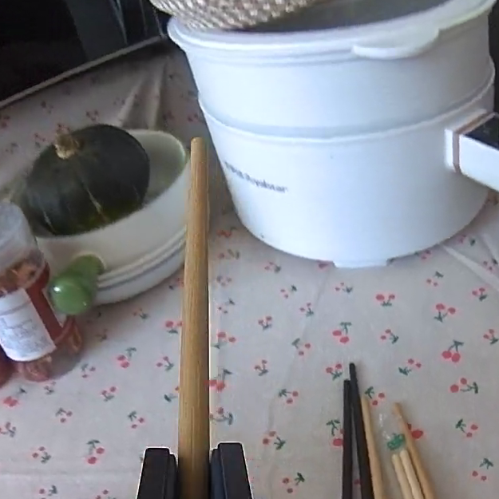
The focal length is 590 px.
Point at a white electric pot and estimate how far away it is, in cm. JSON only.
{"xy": [361, 143], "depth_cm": 34.3}
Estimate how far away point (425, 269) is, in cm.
40.8
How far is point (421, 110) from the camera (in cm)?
32.8
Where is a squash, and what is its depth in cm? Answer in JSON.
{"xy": [91, 179], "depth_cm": 42.6}
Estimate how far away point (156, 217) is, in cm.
42.0
